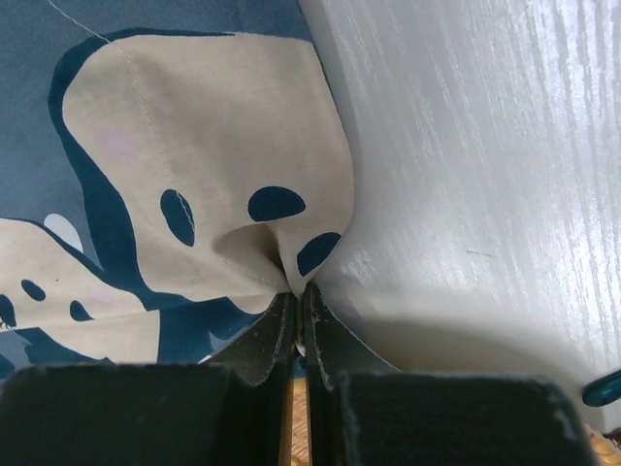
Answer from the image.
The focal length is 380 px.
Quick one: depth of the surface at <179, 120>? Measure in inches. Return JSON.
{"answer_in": 4.2}
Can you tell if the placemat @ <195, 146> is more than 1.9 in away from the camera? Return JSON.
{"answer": true}
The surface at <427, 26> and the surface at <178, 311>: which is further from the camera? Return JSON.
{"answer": "surface at <178, 311>"}
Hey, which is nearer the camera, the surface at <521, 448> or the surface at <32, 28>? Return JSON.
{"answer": "surface at <521, 448>"}
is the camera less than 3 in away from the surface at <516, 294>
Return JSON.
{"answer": false}
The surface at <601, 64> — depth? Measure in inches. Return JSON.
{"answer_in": 3.0}
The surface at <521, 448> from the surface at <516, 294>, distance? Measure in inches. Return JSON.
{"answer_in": 4.3}
